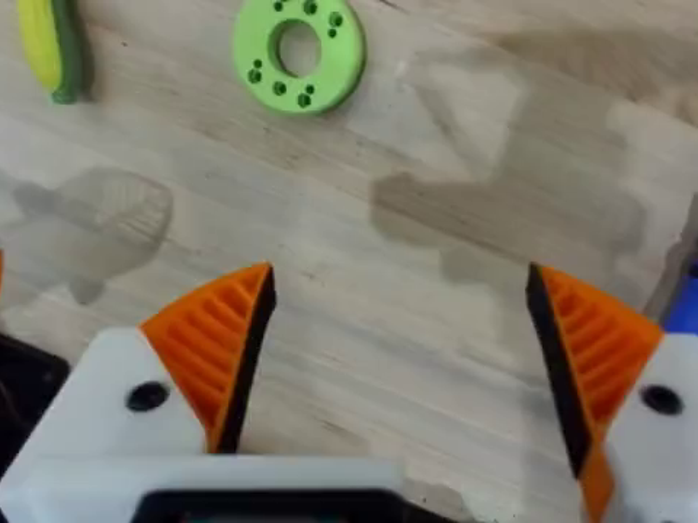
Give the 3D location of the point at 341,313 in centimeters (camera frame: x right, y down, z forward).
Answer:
(-0.6, 4.2, 44.1)

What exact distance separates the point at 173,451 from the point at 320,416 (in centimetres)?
35.6

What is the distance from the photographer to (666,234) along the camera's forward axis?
0.370 meters

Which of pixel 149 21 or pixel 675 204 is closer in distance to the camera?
pixel 675 204

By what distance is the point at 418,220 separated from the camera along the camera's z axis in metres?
0.405

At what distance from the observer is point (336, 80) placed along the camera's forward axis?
0.367 m

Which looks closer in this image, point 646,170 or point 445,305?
point 646,170

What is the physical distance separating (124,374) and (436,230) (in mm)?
284

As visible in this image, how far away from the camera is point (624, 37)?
1.110ft

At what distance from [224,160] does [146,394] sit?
0.972 feet

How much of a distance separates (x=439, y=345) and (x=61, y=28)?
0.365m

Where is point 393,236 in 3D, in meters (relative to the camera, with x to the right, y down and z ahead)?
(0.035, -0.020, 0.413)

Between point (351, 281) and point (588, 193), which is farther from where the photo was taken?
point (351, 281)

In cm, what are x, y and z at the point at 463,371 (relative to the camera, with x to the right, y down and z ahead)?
(9.5, 9.1, 43.5)

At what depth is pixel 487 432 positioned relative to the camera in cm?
44.6

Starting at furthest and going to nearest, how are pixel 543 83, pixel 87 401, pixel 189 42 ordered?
1. pixel 189 42
2. pixel 543 83
3. pixel 87 401

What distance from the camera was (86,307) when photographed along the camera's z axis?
490 millimetres

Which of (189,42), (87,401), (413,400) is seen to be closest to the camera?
(87,401)

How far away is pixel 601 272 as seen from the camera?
387mm

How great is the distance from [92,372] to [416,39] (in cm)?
30.4

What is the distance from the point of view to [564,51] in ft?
1.144

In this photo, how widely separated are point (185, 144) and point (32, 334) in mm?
239

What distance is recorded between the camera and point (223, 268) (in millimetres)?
451
